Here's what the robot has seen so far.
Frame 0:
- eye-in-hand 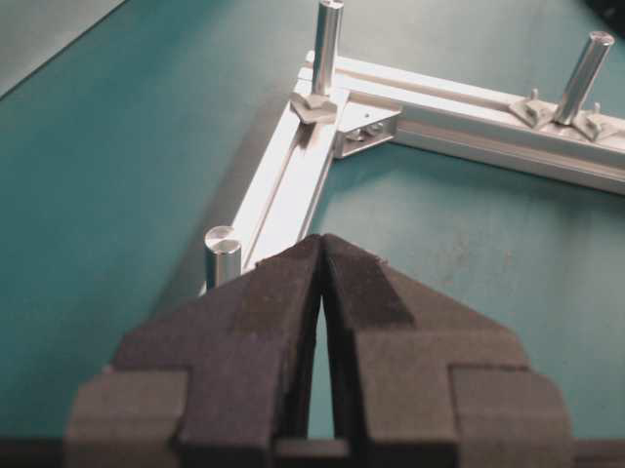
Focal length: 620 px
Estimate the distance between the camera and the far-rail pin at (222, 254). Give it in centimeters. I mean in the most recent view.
It's 19.7 cm away.
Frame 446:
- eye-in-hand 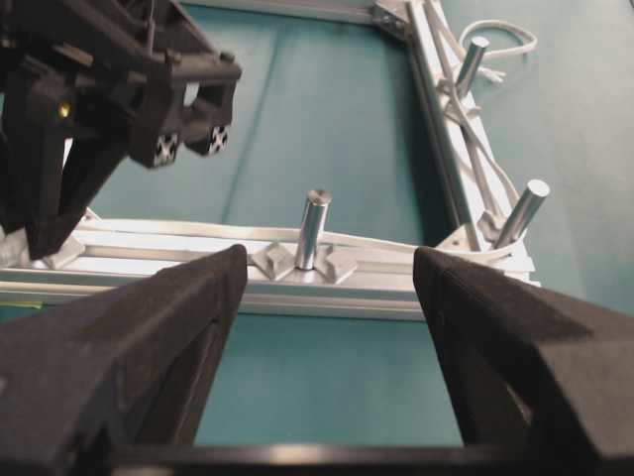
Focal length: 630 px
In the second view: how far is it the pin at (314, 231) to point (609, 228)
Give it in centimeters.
approx 25.0 cm
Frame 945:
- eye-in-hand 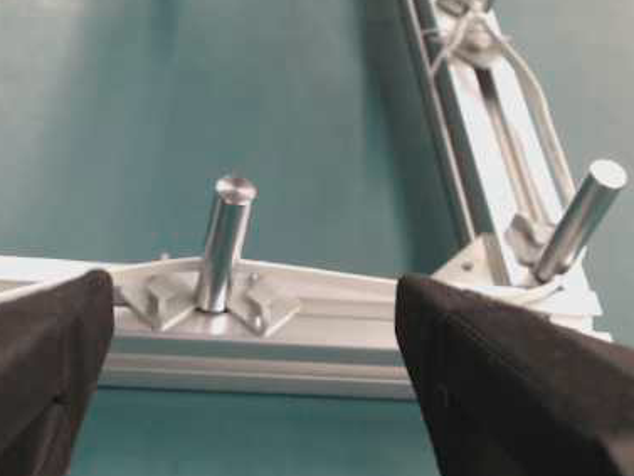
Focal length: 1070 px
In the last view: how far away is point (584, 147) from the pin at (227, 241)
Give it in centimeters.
They're about 23.2 cm apart.
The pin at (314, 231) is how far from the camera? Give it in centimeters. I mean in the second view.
The depth is 32.9 cm.
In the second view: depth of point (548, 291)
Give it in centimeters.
11.6 cm.
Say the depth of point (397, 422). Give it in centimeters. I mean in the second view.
Roughly 32.9 cm from the viewpoint.
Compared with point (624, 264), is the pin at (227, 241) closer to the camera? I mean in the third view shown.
Yes.
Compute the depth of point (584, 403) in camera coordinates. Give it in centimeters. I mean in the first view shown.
It's 8.6 cm away.
